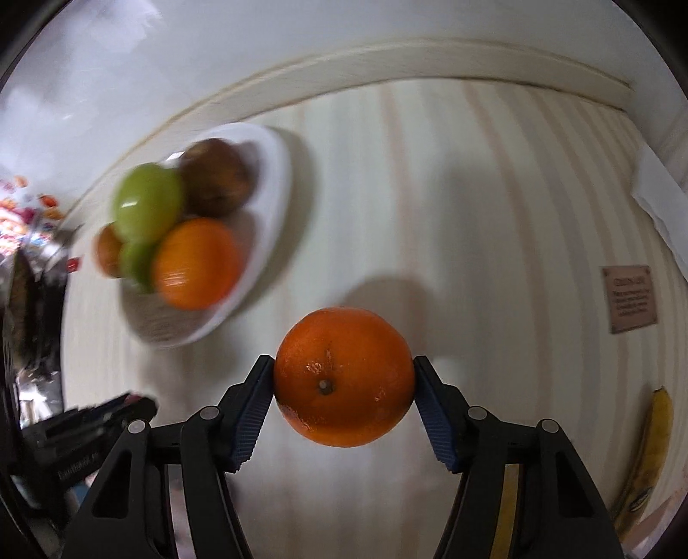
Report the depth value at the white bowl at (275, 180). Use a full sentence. As far as I can tell, the white bowl at (275, 180) is 6 inches from the camera.
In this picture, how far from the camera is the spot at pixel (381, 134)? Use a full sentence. From where the picture was taken, the spot at pixel (381, 134) is about 6 inches away.
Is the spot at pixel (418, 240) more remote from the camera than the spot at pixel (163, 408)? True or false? False
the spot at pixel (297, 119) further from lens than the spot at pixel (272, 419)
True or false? True
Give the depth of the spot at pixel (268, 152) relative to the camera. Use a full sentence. Relative to the camera, the spot at pixel (268, 152) sits at a depth of 7 inches.
